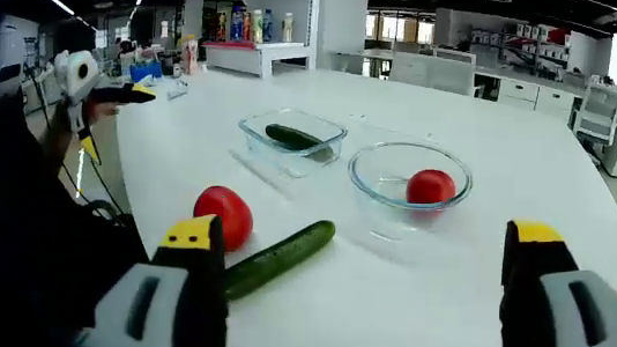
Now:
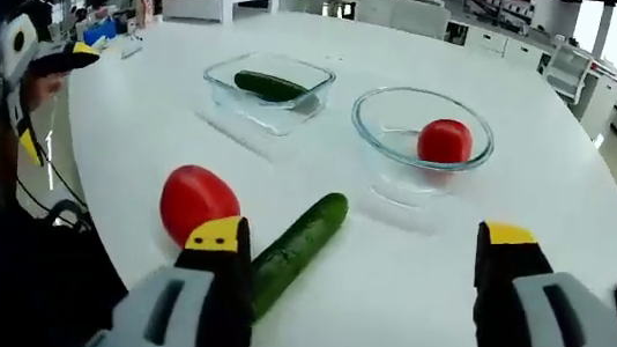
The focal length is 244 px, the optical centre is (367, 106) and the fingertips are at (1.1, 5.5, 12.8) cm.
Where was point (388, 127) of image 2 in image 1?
[386, 177]
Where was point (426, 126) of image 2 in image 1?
[414, 175]
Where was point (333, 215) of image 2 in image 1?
[321, 235]
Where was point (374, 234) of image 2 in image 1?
[355, 256]
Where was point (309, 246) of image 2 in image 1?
[296, 252]
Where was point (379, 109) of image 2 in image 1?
[375, 161]
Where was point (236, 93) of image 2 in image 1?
[264, 141]
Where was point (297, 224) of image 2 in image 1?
[291, 237]
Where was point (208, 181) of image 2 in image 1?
[233, 200]
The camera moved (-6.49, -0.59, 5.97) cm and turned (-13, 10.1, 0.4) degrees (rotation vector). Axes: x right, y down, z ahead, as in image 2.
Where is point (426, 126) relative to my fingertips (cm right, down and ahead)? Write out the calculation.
Same point in image 1: (414, 175)
Lens distortion: small
Without the rotation = (414, 175) rotated by (13, -10.1, -0.4) degrees = (370, 117)
Shift in x = 370 - 426 = -56 px
Pixels from centre = 370 - 367 = 3 px
Depth = (focal length * move right - pixels from centre * move ahead) / shift = (244 * (-6.49) - 3 * 5.97) / (-56) = (-1583.56 - 17.91) / (-56) = -1601.47 / (-56) = 28.6 cm
Right of the camera ~ 7.1 cm
Down from the camera ~ 2.5 cm
From the fingertips = (right, down, depth) - fingertips = (7.1, 2.5, 28.6) - (1.1, 5.5, 12.8) = (6.0, -3.0, 15.8) cm
Between the fingers? no
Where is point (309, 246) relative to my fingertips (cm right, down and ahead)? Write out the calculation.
Same point in image 1: (296, 252)
Lens distortion: too large to triangulate
Depth ~ 15.7 cm
Right of the camera ~ -4.4 cm
Down from the camera ~ 10.6 cm
From the fingertips = (right, down, depth) - fingertips = (-4.4, 10.6, 15.7) - (1.1, 5.5, 12.8) = (-5.5, 5.1, 2.9) cm
Between the fingers? no
